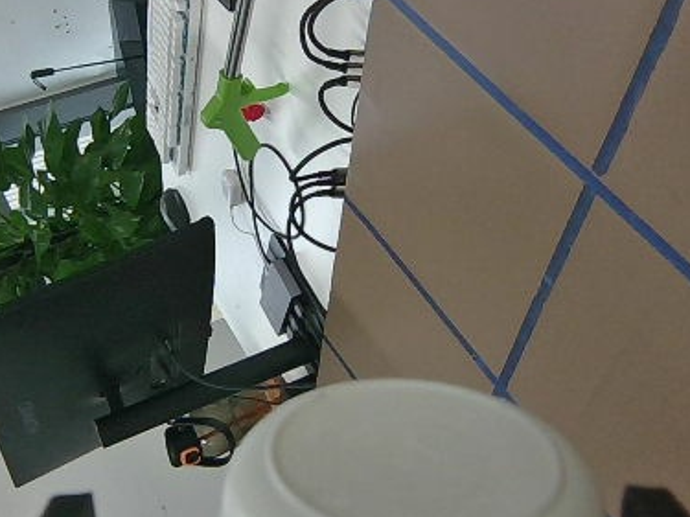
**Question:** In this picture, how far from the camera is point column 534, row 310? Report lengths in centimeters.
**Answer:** Roughly 63.5cm.

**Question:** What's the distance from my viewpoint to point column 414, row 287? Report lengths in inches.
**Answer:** Roughly 30.6in.

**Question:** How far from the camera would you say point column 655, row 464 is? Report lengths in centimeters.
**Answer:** Roughly 58.5cm.

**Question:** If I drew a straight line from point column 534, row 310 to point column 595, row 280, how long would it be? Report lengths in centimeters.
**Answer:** Roughly 7.9cm.

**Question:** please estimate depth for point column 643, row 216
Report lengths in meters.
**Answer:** Roughly 0.507m.

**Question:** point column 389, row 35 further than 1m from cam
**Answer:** No.

